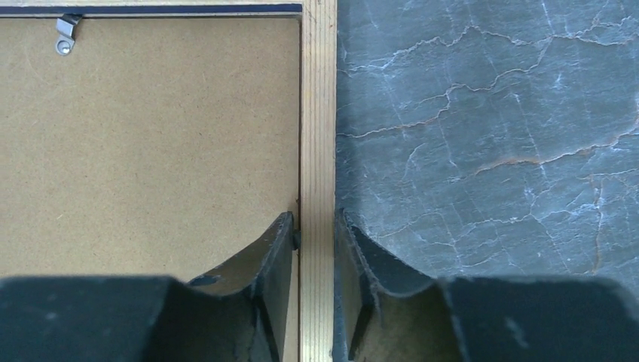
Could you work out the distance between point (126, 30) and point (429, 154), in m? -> 0.158 meters.
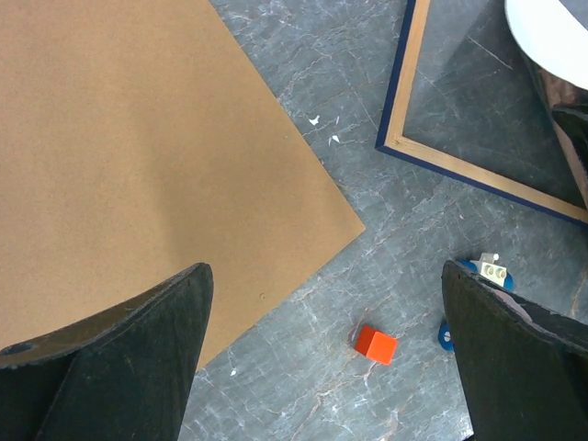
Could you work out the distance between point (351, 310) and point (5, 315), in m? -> 0.262 meters.
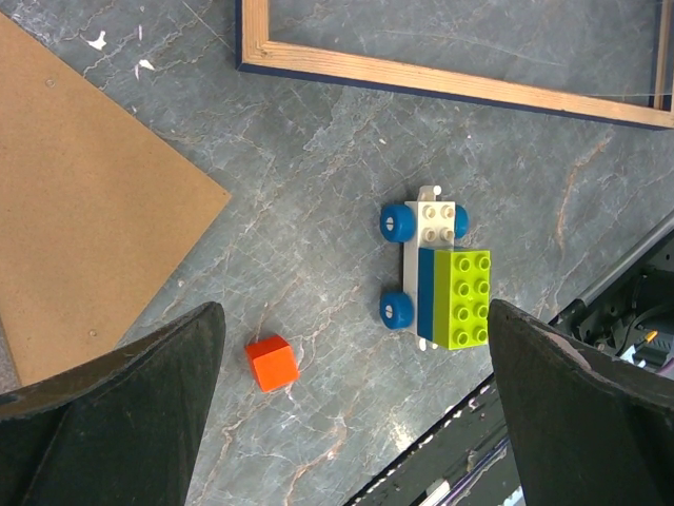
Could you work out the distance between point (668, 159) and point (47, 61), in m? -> 0.556 meters.
